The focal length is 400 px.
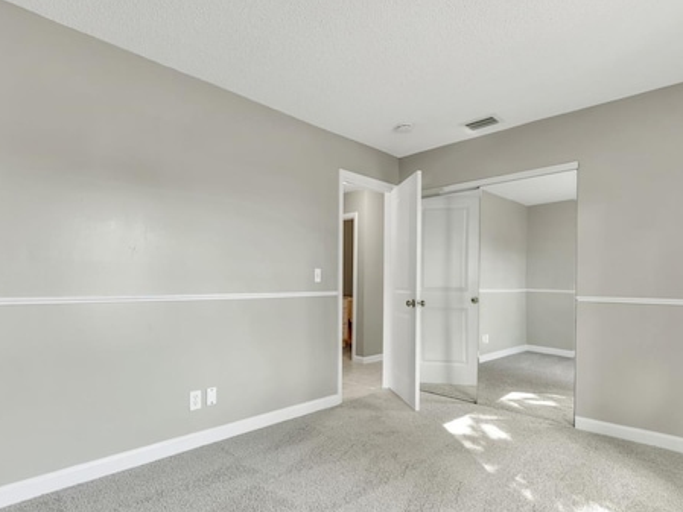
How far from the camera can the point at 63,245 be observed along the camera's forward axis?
6.99 ft

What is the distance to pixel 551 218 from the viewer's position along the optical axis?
265 inches

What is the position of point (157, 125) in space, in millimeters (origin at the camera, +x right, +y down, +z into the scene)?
(-1154, -807, 2548)

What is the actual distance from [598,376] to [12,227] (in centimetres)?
387

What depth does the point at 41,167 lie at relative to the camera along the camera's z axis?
6.85 ft

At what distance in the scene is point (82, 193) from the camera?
222cm

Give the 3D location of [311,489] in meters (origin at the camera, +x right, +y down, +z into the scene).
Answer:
(-0.16, 1.25, 2.06)

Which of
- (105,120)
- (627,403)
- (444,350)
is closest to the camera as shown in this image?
(105,120)

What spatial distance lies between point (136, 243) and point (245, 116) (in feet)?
4.13

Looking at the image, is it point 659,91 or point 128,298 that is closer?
point 128,298

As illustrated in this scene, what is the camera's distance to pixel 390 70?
105 inches

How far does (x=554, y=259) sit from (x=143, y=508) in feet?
21.5

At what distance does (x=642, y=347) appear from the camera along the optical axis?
2876 mm

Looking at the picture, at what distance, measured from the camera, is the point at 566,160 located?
131 inches

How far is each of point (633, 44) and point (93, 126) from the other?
3.08m

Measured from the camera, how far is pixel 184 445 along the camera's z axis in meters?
2.53

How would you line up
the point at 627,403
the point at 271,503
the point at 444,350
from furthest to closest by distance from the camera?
the point at 444,350 > the point at 627,403 > the point at 271,503

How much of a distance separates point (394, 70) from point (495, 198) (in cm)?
417

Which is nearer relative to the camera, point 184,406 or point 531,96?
point 184,406

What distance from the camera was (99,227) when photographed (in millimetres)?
2267

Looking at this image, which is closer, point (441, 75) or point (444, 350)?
point (441, 75)

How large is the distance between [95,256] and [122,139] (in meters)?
0.71

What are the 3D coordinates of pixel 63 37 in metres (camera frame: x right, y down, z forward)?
(-1.50, -1.17, 2.21)
